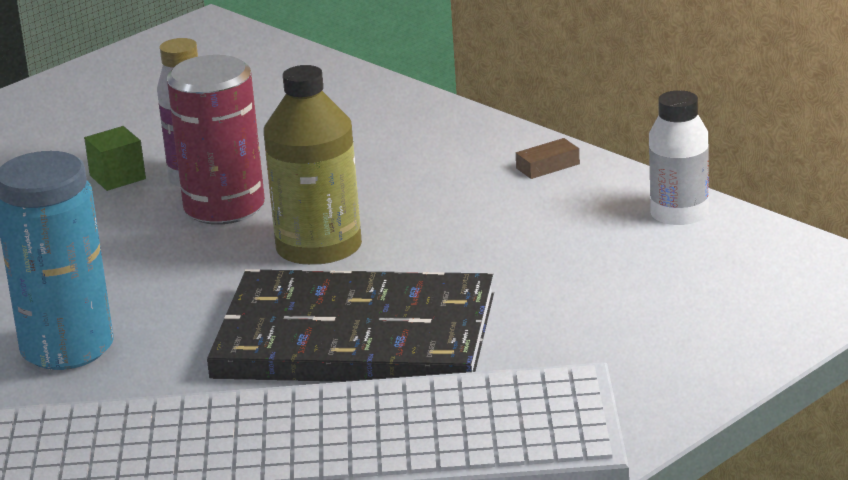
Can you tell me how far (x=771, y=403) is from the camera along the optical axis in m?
1.588

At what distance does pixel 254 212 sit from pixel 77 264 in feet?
0.833

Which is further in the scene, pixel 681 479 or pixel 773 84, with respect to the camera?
pixel 773 84

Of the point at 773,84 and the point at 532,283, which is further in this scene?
the point at 773,84

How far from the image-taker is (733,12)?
87.66 inches

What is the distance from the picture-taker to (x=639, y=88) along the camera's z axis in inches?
92.93

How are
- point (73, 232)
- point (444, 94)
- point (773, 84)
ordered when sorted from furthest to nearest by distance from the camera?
point (773, 84) > point (444, 94) > point (73, 232)

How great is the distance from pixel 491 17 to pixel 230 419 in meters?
1.003

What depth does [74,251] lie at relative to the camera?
163.0 centimetres

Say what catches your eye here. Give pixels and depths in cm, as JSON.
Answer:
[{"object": "can", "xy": [216, 139], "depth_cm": 181.8}, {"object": "book", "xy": [351, 325], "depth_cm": 167.1}]

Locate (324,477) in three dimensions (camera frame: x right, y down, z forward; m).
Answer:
(-0.064, 0.153, 1.504)

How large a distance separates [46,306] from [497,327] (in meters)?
0.323

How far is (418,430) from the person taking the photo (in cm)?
154.3

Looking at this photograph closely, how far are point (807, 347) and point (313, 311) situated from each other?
1.163 feet

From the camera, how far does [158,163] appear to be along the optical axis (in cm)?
196.3

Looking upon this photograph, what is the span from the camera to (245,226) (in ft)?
6.076

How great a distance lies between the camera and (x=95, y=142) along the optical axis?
75.72 inches

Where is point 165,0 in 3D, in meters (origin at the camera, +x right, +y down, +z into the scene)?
(-0.480, -0.445, 4.331)
